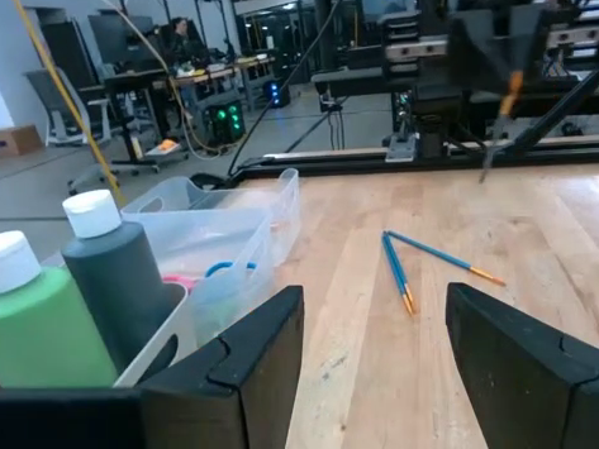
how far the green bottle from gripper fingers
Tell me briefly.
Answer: About 0.180 meters.
